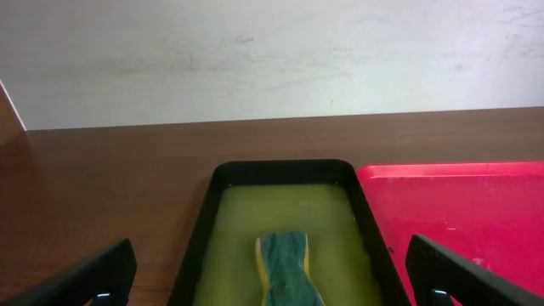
Input: Forward distance along the gripper's pointing direction, fingertips to the red tray located at (471, 204) (millimetres)?
Output: 218 millimetres.
Input: Please estimate the fingertips' distance from the blue-and-yellow sponge located at (282, 251). Report lengths in millimetres.
Output: 183 millimetres.
Input: Which way is the red tray located at (471, 204) from the gripper, left or right?
Output: Right.
